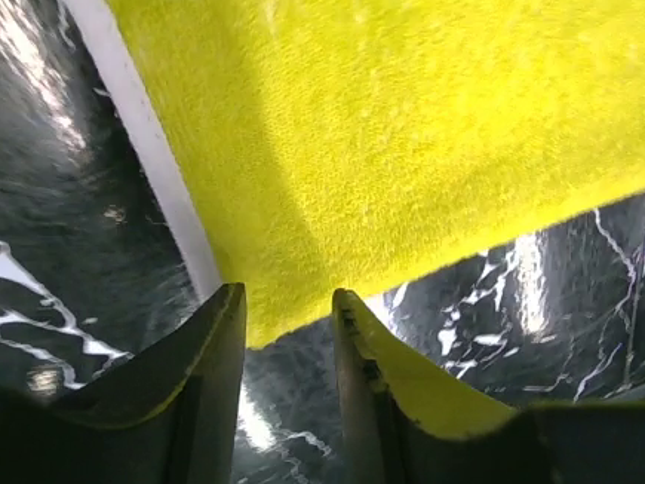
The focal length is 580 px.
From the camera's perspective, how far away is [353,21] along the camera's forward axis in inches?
5.17

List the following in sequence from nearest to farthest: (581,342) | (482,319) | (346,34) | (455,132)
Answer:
(346,34) < (455,132) < (482,319) < (581,342)

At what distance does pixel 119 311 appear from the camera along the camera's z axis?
17.9 cm

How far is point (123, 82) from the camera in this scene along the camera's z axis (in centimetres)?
13.2

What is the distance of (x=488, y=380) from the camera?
10.10 inches

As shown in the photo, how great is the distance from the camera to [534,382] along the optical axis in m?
0.268

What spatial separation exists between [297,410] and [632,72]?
0.164 metres

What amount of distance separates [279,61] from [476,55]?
0.167 feet

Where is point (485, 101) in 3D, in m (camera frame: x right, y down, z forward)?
(0.043, -0.037, 0.154)

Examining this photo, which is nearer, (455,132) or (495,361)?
(455,132)

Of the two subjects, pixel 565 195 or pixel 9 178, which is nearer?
pixel 9 178

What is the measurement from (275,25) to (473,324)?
0.149m

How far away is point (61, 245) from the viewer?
161 mm

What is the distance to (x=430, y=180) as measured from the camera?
16.1 centimetres

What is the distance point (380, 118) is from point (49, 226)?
0.095m

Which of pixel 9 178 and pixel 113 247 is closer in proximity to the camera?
pixel 9 178

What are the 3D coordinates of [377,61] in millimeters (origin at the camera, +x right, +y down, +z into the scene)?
(13, -44, 139)

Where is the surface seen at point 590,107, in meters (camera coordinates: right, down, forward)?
(0.075, -0.038, 0.164)

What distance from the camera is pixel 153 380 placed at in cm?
8.4

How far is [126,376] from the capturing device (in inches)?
3.36

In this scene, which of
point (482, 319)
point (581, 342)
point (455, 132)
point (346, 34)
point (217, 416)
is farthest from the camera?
point (581, 342)

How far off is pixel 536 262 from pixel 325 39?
0.431ft
